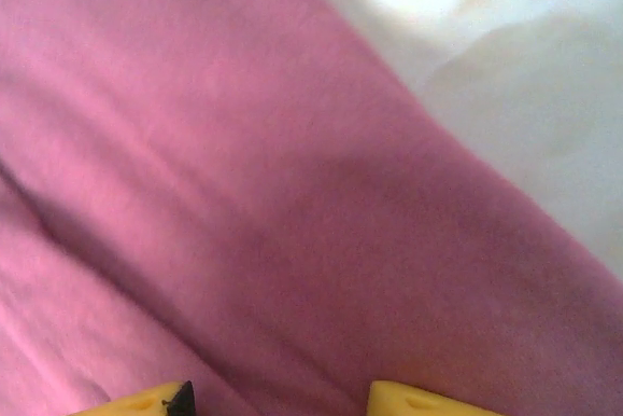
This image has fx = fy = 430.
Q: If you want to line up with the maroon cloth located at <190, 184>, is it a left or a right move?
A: Left, I think.
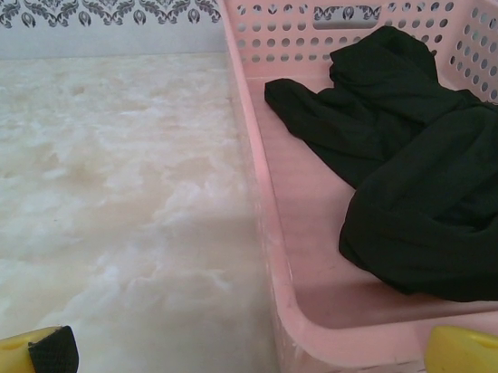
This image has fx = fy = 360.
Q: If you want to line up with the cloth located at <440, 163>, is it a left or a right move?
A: Right, I think.
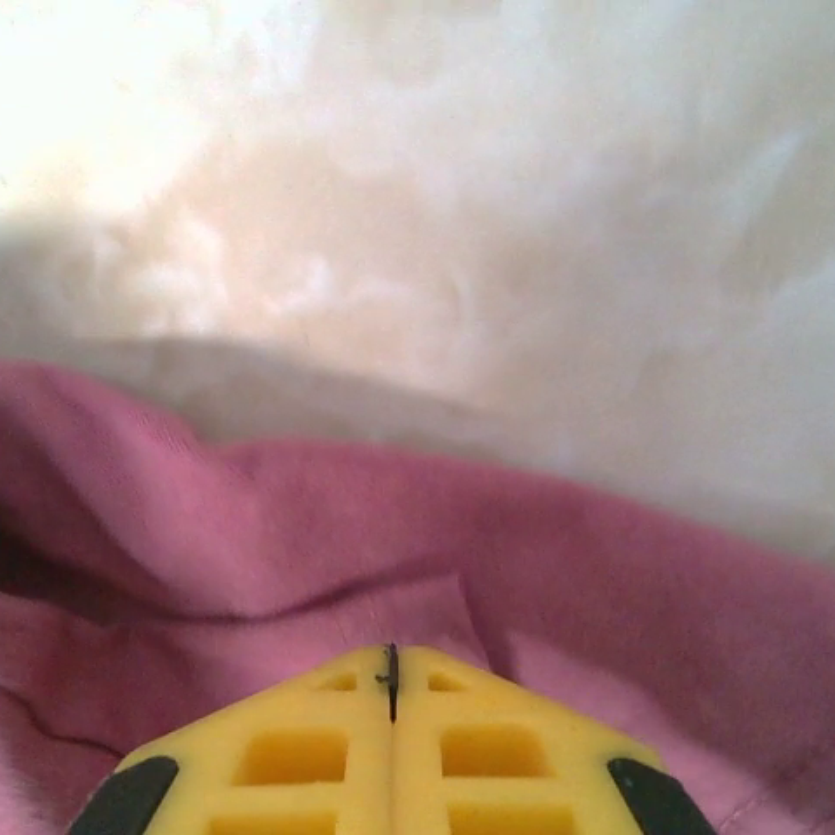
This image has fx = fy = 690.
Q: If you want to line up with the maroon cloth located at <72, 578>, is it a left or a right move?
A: Left, I think.
